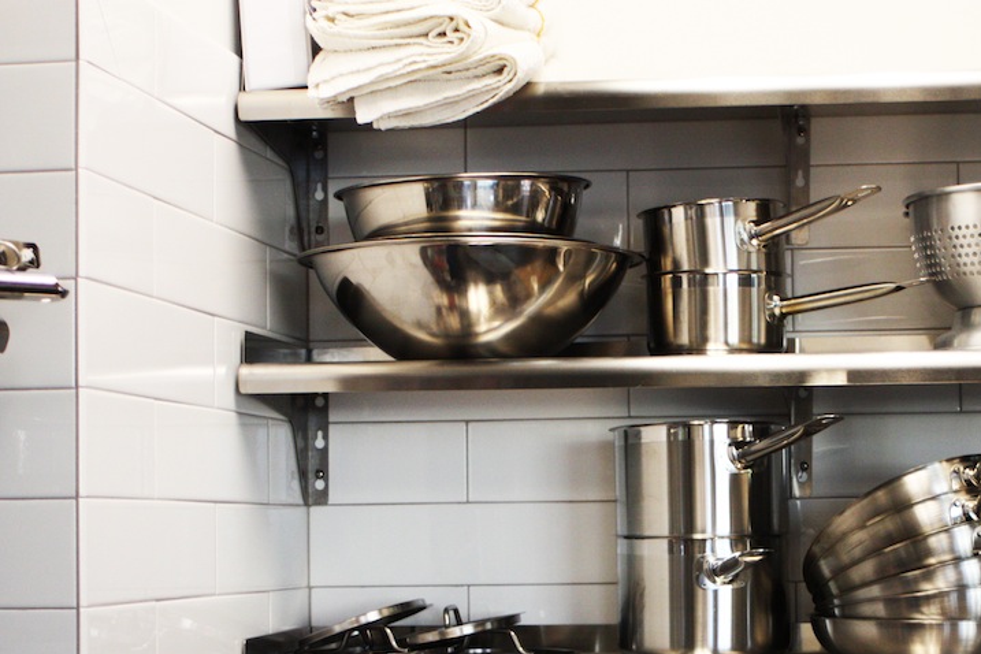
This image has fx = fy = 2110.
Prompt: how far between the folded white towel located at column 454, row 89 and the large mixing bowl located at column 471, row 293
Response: 22.9 centimeters.

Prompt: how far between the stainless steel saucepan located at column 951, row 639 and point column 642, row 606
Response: 34.3 centimeters.

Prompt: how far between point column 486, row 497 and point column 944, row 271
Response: 63.1 centimeters.

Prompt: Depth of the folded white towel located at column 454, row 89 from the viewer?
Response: 228.9 centimeters.

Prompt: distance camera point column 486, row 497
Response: 254.2 centimeters.

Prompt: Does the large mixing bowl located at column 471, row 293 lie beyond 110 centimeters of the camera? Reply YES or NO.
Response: YES.

